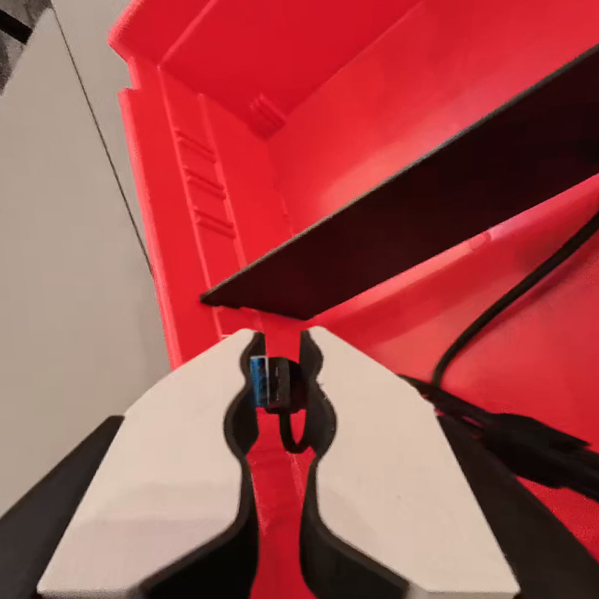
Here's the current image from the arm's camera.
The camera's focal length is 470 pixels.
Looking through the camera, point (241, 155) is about 29 centimetres away.
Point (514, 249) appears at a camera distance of 21 centimetres.
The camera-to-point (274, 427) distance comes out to 20 centimetres.
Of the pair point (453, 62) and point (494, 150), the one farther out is point (453, 62).
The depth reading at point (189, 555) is 6 centimetres.
